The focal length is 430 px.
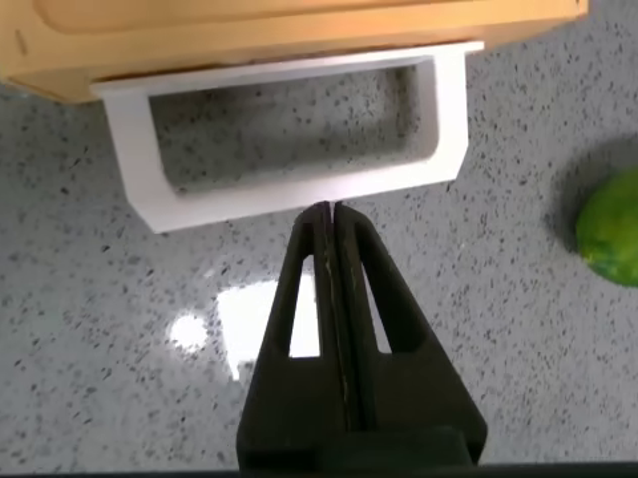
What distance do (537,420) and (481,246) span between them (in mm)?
137

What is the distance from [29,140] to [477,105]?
0.222m

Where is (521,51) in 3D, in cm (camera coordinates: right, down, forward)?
(11.1, -10.3, 24.0)

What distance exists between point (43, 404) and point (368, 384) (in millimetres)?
198

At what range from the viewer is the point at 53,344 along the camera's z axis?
19.7 cm

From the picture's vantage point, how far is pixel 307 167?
8.54 inches

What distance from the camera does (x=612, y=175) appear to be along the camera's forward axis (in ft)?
0.904

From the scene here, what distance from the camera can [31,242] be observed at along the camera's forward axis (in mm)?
186

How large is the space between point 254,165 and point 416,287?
116mm

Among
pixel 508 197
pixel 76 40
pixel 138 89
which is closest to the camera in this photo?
pixel 76 40

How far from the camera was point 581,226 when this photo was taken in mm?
252

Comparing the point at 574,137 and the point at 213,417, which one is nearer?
the point at 213,417

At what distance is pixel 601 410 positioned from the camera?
0.316 meters

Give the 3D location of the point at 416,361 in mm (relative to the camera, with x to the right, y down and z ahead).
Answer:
(18, 22, 79)

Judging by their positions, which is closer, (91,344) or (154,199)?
(154,199)

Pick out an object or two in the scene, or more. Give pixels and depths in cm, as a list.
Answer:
- white loop handle (291, 142): 21.2 cm

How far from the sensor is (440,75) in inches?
7.12

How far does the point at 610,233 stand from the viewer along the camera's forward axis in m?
0.236
